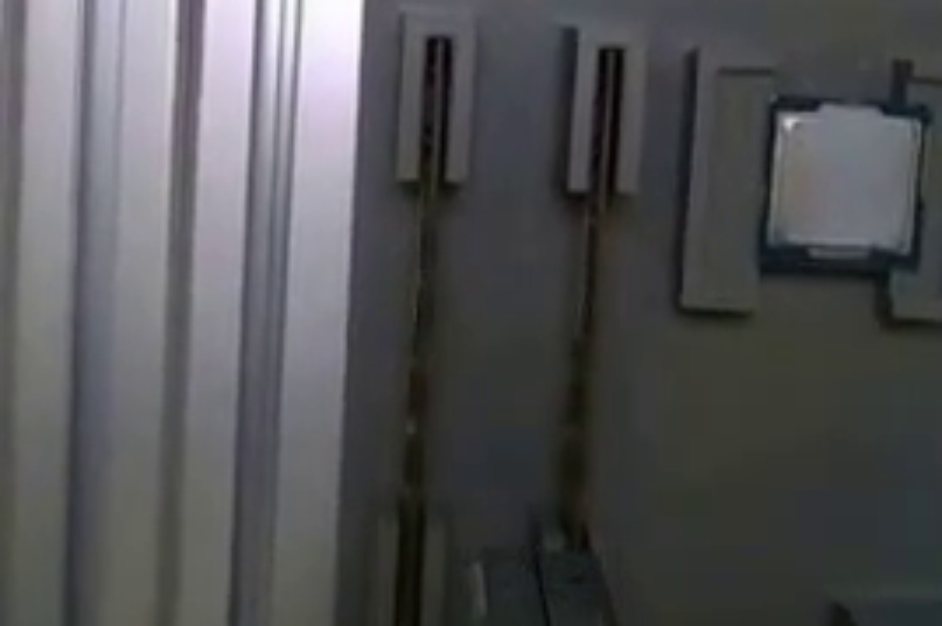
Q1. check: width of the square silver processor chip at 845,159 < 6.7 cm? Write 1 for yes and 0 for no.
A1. 1

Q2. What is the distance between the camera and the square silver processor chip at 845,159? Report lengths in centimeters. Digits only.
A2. 29.9

